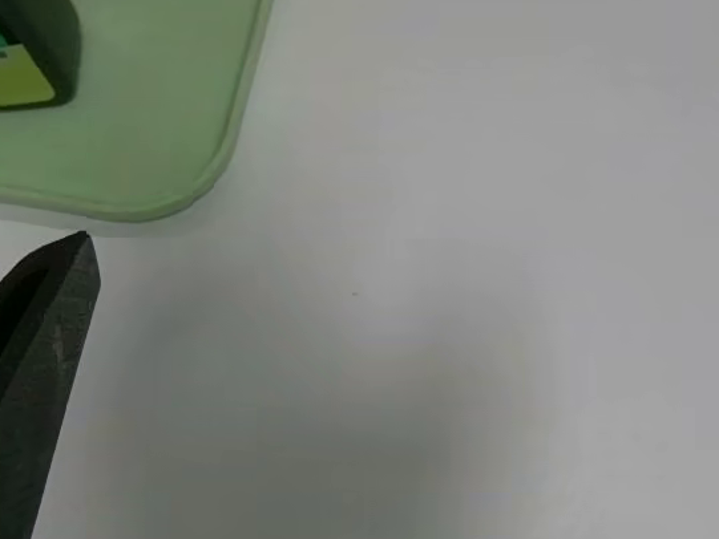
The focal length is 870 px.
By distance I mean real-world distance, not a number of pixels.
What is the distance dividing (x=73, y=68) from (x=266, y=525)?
0.544 ft

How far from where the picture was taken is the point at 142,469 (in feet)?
0.850

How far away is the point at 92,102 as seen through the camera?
29.9 centimetres

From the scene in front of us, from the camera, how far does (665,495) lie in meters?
0.252

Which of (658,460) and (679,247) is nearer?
(658,460)

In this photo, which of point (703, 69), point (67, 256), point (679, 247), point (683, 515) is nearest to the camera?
point (67, 256)

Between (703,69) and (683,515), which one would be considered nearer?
(683,515)

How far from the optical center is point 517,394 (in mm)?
264

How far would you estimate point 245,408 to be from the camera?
264 mm

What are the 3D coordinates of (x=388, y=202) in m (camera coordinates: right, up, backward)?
(0.010, 0.022, -0.286)

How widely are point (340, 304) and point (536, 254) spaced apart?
65 millimetres

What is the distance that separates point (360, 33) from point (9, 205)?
5.31 inches

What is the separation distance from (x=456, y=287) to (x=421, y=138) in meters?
0.054

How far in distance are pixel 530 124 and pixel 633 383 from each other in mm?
93

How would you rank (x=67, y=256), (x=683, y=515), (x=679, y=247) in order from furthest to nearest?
(x=679, y=247), (x=683, y=515), (x=67, y=256)

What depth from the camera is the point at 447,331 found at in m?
0.271

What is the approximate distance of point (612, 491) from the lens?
253 mm

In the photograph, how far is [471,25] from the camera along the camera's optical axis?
0.308 metres

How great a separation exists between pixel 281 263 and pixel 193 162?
4.7 centimetres

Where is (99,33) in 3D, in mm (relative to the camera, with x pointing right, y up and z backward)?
(-93, 84, -309)

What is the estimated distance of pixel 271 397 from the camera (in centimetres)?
26.5

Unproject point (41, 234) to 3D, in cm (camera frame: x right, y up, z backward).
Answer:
(-10.6, 1.2, -28.7)
